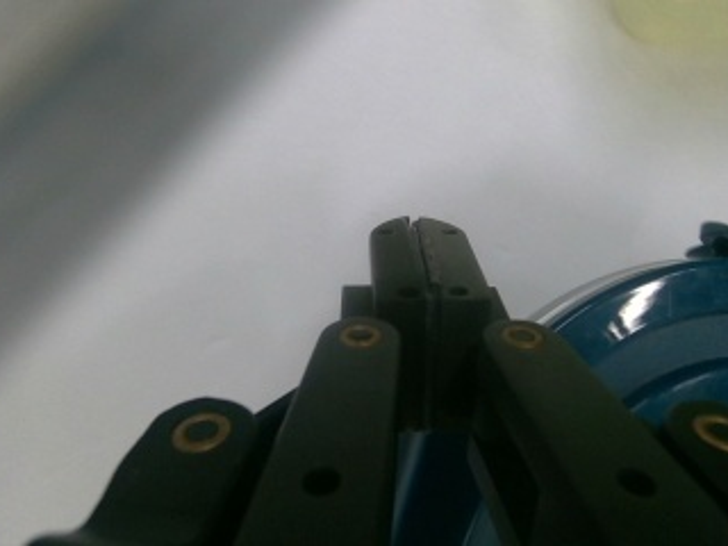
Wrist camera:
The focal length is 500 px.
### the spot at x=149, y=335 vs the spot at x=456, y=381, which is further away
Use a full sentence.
As for the spot at x=149, y=335 and the spot at x=456, y=381, the farther away is the spot at x=149, y=335.

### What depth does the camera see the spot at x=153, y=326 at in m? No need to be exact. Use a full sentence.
The spot at x=153, y=326 has a depth from the camera of 0.15 m.

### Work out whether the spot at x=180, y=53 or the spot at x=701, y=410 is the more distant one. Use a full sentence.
Between the spot at x=180, y=53 and the spot at x=701, y=410, the greater distance from the camera belongs to the spot at x=180, y=53.

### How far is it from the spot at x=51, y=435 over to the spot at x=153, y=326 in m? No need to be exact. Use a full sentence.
In the real scene, the spot at x=51, y=435 and the spot at x=153, y=326 are separated by 0.04 m, point to point.

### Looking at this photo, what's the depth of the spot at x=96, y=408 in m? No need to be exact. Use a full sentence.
Relative to the camera, the spot at x=96, y=408 sits at a depth of 0.14 m.

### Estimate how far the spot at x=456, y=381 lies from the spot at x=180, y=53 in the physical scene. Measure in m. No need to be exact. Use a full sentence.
Going straight from the spot at x=180, y=53 to the spot at x=456, y=381 covers 0.14 m.

